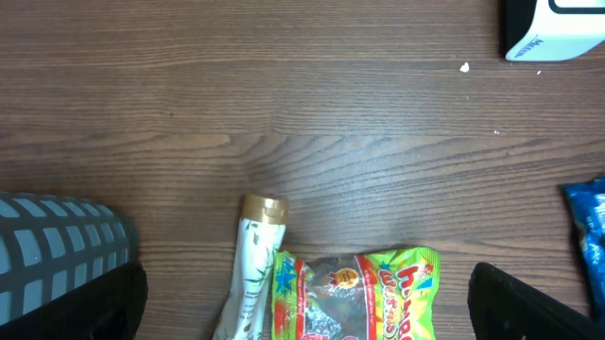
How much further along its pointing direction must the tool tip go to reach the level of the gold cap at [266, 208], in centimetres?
18.5
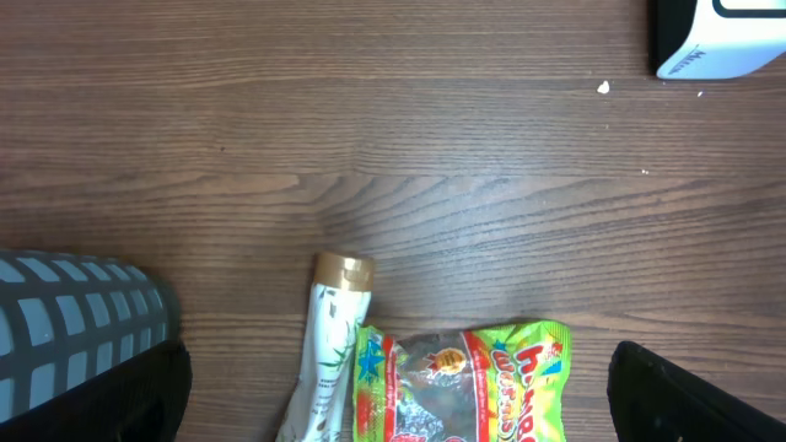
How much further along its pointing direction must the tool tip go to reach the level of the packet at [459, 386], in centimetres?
14.8
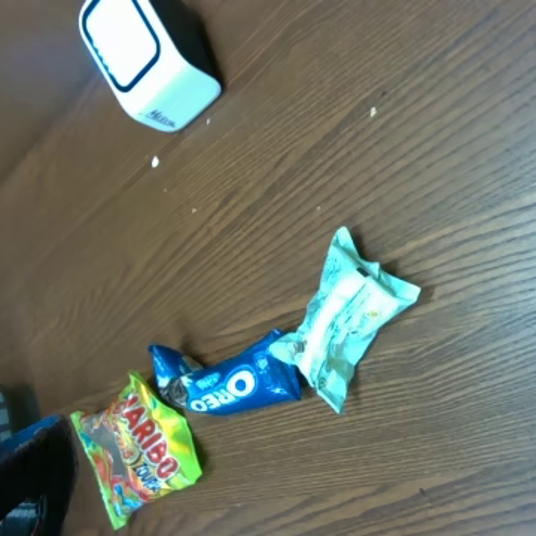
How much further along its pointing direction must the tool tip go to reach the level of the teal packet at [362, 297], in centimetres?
22.6
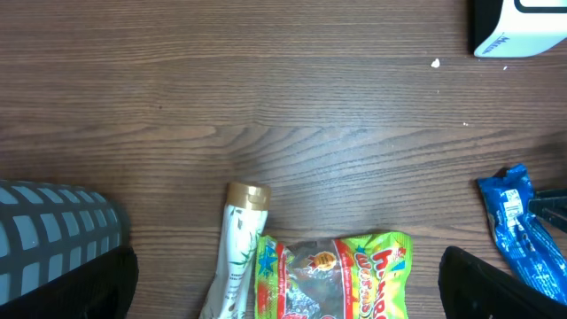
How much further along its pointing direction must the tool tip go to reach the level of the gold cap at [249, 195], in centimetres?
18.5
